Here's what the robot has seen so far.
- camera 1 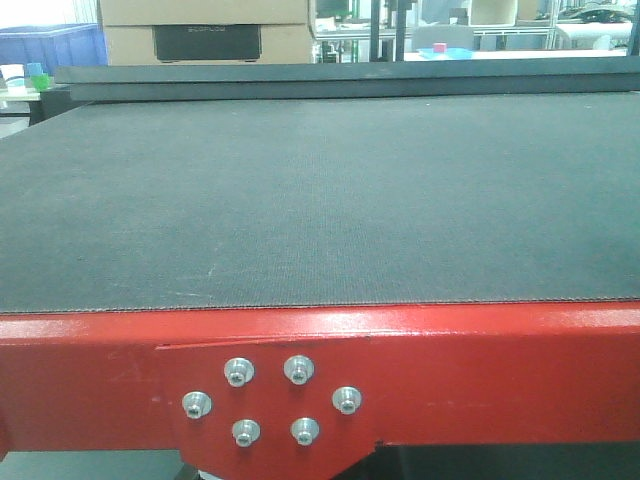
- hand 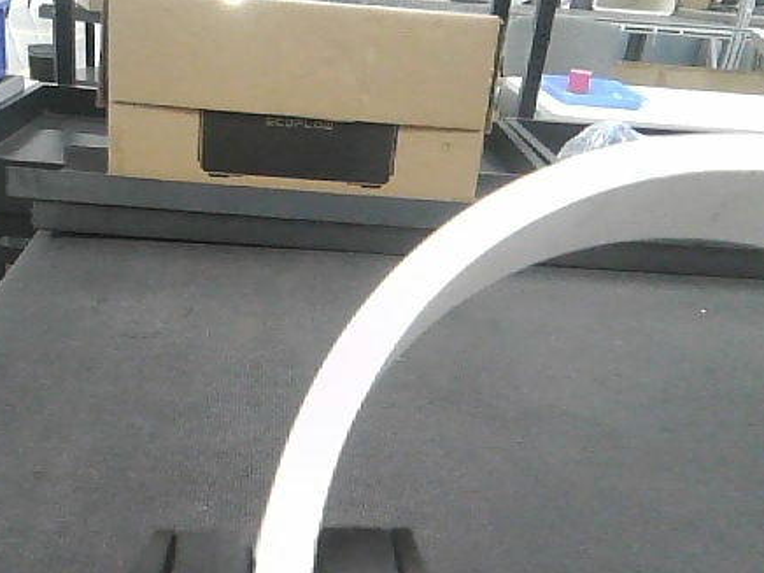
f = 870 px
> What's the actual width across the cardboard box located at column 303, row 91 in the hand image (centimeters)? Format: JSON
{"result_cm": 21.7}
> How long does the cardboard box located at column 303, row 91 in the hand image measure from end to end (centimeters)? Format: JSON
{"result_cm": 45.4}
